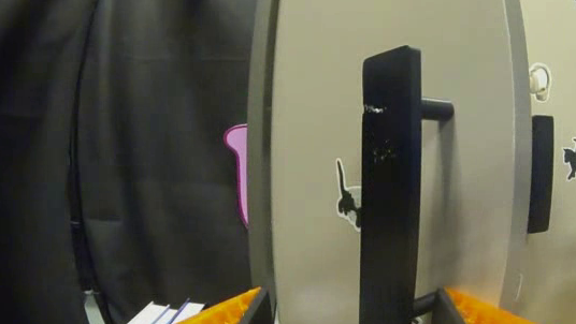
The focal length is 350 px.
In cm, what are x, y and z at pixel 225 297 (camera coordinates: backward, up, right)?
(-67.8, -32.7, -14.5)

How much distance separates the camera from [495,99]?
113 mm

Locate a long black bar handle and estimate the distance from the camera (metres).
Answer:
(389, 204), 0.130 metres

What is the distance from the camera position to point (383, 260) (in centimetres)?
13.3

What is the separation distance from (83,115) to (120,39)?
7.43 inches

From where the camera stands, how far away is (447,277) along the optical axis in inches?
5.34

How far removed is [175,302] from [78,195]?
319mm

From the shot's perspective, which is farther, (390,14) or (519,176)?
(390,14)

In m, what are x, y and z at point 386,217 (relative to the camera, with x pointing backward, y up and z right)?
(-0.132, -0.026, 0.039)

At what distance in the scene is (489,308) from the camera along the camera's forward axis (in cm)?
10.7

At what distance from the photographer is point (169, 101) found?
64.0 centimetres

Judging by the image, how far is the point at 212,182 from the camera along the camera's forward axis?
0.656 metres

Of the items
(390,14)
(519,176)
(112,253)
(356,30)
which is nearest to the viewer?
(519,176)

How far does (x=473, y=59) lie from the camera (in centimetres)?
12.1

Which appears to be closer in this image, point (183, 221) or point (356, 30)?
point (356, 30)

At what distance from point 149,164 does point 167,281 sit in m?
0.278

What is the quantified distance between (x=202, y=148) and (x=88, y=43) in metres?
0.349

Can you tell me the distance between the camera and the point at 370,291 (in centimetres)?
14.0
